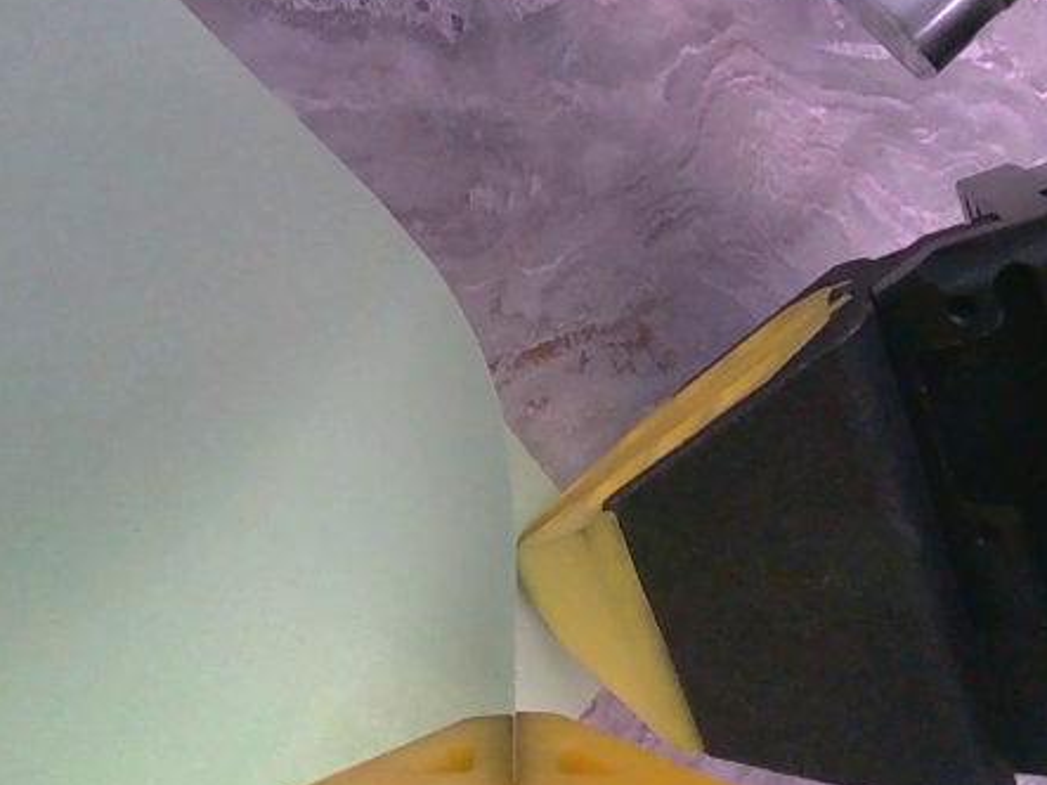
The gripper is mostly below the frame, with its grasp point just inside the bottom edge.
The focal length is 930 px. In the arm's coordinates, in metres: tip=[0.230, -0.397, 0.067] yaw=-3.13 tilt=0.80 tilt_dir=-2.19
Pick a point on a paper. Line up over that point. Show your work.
Paper: at (119, 500)
Spot straight below the gripper: (337, 711)
Gap right in the picture ≈ -0.032 m
Gap up in the picture ≈ 0.029 m
Picture right, in the arm's axes = (cos(yaw), sin(yaw)) = (cos(-3.13), sin(-3.13)) = (-1.000, -0.012)
Picture up, in the arm's axes = (-sin(yaw), cos(yaw)) = (0.012, -1.000)
Move = gap right × picture right + gap up × picture up = -0.032 × (-1.000, -0.012) + 0.029 × (0.012, -1.000) = (0.032, -0.029) m
Target = tip + move = (0.230, -0.397) + (0.032, -0.029) = (0.262, -0.426) m
Distance to move = √(0.032² + (-0.029)²) = 0.043 m
Lined up to begin with (within 0.02 m)? 0.043 ≥ 0.02, so no
